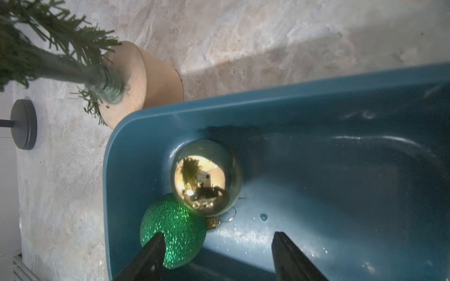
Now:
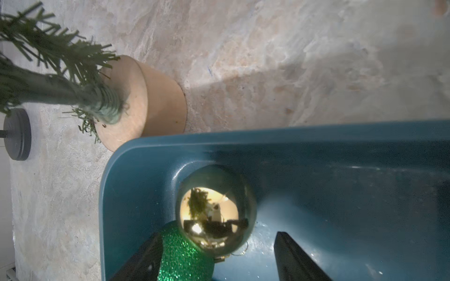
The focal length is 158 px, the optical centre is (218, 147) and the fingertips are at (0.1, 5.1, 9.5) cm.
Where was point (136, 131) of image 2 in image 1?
[136, 109]
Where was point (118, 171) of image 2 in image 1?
[120, 145]
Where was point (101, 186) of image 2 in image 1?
[104, 161]
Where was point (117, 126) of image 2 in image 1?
[119, 106]
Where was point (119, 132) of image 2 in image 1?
[120, 111]
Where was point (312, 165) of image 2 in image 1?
[296, 139]
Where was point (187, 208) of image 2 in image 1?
[180, 176]
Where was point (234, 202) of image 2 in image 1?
[222, 169]
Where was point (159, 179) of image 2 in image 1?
[157, 157]
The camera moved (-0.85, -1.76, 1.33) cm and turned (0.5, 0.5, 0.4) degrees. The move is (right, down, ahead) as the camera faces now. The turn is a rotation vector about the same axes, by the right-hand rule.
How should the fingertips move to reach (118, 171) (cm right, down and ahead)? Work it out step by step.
In image 1: (120, 145)
Lens distortion: small
Corrected for the turn = (120, 145) rotated by (-0.5, -0.5, -0.4) degrees = (118, 147)
Disparity in y = 147 − 171 = -24 px
Pixels from centre = 147 − 147 = 0 px
Depth = (focal length × move down − pixels from centre × move ahead) ÷ disparity = (158 × (-1.76) − 0 × 1.33) ÷ (-24) = (-278.08 − 0) ÷ (-24) = -278.08 ÷ (-24) = 11.6 cm
Right of the camera = (x − centre x) × depth ÷ focal length = (118 − 218) × 11.6 ÷ 158 = -7.3 cm
Down from the camera = (y − centre y) × depth ÷ focal length = (171 − 147) × 11.6 ÷ 158 = 1.8 cm
Offset = (right, down, depth) − fingertips = (-7.3, 1.8, 11.6) − (0.1, 5.1, 9.5) = (-7.4, -3.3, 2.1) cm
Between the fingers? no
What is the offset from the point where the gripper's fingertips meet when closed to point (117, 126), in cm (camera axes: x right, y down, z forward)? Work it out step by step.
In image 1: (119, 106)
Lens distortion: small, but non-square pixels can throw off triangulation
Estimated depth ≈ 13.8 cm
Right of the camera = (x − centre x) × depth ÷ focal length = (117 − 218) × 13.8 ÷ 158 = -8.8 cm
Down from the camera = (y − centre y) × depth ÷ focal length = (126 − 147) × 13.8 ÷ 158 = -1.8 cm
Offset = (right, down, depth) − fingertips = (-8.8, -1.8, 13.8) − (0.1, 5.1, 9.5) = (-8.9, -6.9, 4.3) cm
Between the fingers? no
